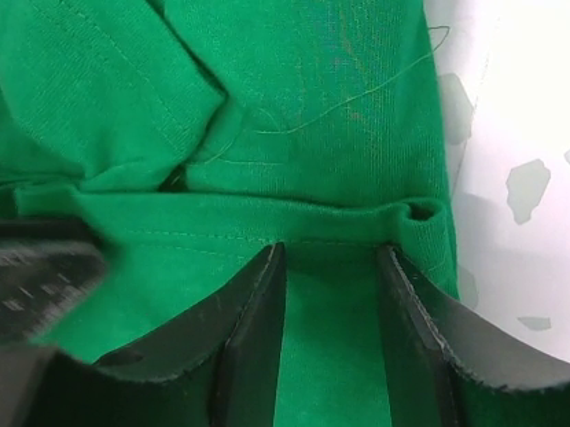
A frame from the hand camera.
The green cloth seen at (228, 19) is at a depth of 0.133m.
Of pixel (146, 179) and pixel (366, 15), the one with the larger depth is pixel (146, 179).
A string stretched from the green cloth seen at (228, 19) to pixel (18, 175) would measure 0.100m.
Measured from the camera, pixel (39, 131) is 0.164m away.
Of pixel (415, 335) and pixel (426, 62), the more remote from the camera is pixel (426, 62).
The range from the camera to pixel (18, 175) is 0.189m.
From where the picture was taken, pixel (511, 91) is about 0.126m away.
